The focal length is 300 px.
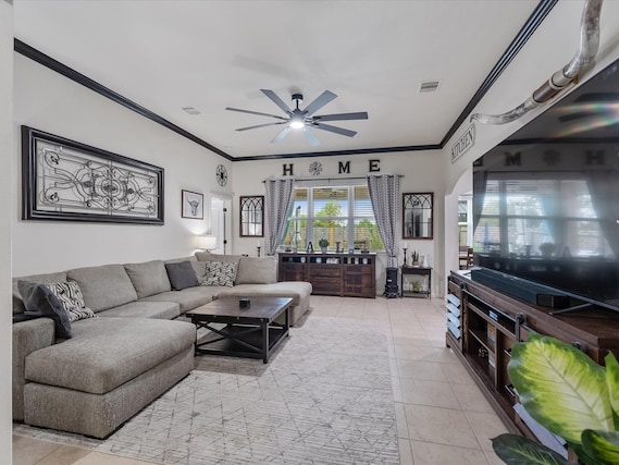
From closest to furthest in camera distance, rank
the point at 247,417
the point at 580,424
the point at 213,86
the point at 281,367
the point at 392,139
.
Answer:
the point at 580,424
the point at 247,417
the point at 281,367
the point at 213,86
the point at 392,139

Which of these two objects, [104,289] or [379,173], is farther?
[379,173]

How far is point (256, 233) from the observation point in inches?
259

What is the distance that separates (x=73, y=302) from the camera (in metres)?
2.59

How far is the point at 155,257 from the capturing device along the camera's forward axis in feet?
13.9

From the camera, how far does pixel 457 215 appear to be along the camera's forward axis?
215 inches

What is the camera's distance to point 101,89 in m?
3.37

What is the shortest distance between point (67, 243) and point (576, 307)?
4136 millimetres

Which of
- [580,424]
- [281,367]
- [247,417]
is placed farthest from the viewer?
[281,367]

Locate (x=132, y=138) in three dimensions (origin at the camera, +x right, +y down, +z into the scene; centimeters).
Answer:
(-231, -122, 386)

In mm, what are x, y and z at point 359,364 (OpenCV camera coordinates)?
(469, 1234, 2770)

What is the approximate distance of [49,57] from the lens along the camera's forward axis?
280 cm

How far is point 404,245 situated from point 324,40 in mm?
4183

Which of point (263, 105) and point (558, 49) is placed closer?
point (558, 49)

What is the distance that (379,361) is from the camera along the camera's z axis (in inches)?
112

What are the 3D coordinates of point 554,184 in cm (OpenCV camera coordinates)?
(137, -27, 165)

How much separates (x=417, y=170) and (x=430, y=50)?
3.30 m

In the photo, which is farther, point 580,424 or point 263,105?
point 263,105

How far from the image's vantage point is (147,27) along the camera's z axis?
242 centimetres

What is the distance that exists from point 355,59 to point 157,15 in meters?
1.70

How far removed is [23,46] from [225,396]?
3435mm

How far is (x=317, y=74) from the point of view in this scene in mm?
3104

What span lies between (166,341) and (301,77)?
2.81m
